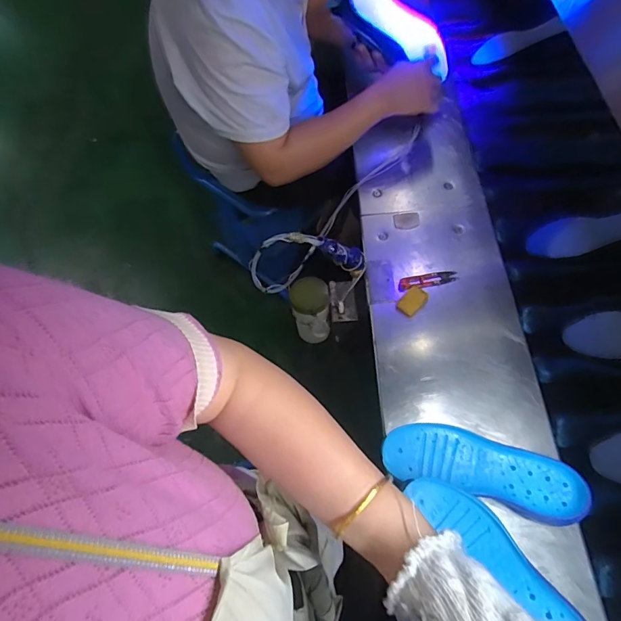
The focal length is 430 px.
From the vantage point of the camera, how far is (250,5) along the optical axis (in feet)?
2.08

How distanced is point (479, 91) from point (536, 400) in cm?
77.4

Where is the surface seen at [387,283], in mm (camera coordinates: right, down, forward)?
(135, -48, 751)

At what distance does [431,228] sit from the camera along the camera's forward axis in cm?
81.0

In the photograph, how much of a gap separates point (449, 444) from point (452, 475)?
0.04 m

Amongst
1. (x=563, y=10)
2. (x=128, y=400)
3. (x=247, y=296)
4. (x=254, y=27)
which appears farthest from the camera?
(x=247, y=296)

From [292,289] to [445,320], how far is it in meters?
0.28

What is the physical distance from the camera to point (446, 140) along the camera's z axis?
0.90 meters

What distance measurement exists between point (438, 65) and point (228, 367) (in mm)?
776

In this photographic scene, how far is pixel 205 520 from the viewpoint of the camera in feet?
0.72

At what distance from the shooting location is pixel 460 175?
33.65 inches

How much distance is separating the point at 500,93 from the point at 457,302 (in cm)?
63.0

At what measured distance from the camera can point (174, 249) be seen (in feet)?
5.80

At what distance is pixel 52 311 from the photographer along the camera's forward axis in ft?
0.63

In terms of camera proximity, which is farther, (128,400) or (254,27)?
(254,27)

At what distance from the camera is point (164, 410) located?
249 mm

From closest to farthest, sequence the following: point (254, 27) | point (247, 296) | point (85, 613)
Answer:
point (85, 613), point (254, 27), point (247, 296)

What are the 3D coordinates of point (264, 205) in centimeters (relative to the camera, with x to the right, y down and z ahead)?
(-12.3, -27.8, 112.8)

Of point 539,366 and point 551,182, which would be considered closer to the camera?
point 539,366

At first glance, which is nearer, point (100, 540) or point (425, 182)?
point (100, 540)

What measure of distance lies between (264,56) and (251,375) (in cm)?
57.6

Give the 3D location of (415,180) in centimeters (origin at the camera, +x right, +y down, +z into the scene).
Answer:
(21.4, -26.5, 87.3)

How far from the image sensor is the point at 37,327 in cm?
18.0
